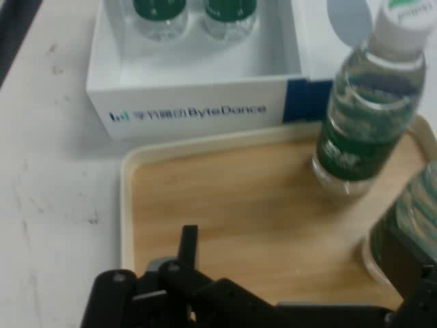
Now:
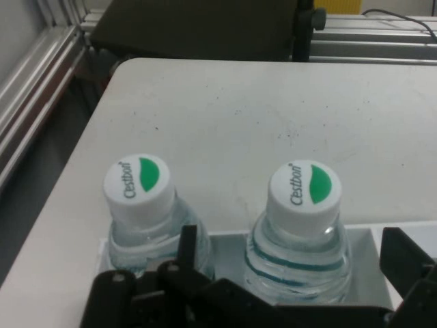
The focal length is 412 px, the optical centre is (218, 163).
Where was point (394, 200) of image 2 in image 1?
out of view
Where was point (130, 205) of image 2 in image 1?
out of view
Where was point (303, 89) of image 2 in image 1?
out of view
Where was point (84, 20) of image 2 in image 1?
out of view
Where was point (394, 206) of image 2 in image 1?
out of view
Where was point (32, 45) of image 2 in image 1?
out of view
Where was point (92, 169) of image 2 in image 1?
out of view
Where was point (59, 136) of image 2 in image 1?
out of view
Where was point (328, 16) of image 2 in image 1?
out of view
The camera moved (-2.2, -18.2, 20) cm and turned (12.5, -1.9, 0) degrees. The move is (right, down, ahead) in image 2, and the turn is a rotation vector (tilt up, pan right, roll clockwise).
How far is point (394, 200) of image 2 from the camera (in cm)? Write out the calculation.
In image 1: out of view, so can't triangulate
Depth by eye: about 39.7 cm
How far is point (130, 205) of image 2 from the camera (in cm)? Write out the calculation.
In image 1: out of view, so can't triangulate
Depth by eye: about 18.3 cm
